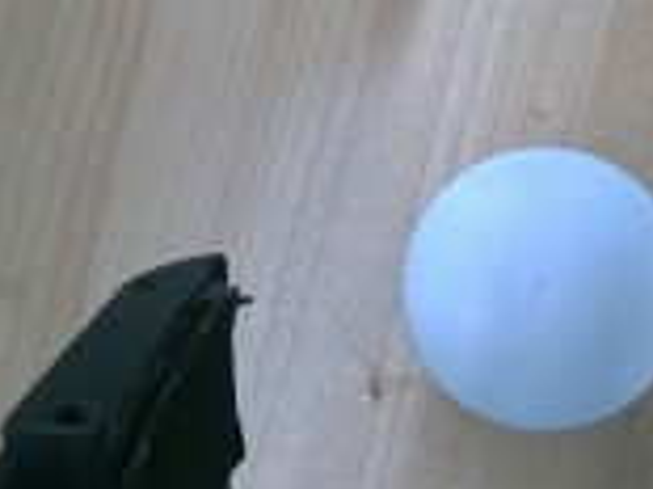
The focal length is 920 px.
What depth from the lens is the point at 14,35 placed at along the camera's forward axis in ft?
0.674

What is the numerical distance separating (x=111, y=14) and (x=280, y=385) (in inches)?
3.42

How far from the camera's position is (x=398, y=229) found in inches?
7.24

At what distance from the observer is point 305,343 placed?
0.186 meters

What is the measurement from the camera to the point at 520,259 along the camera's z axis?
0.126 meters

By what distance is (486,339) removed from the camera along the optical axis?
0.126 m

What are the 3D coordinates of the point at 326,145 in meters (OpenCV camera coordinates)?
(0.000, -0.020, 0.189)

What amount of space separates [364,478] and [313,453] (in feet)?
0.037

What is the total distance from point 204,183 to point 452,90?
55mm

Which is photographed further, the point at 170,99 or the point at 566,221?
the point at 170,99

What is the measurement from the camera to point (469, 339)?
12.7 cm

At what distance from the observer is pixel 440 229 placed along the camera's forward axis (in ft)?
0.425

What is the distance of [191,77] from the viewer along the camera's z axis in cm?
19.6

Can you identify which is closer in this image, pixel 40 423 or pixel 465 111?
pixel 40 423

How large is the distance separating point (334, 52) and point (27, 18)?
0.068m

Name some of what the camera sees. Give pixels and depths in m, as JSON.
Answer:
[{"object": "small white ball", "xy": [545, 284], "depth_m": 0.125}]

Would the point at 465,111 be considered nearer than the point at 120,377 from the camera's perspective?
No

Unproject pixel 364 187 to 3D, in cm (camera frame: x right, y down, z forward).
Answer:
(0.8, -1.1, 18.6)
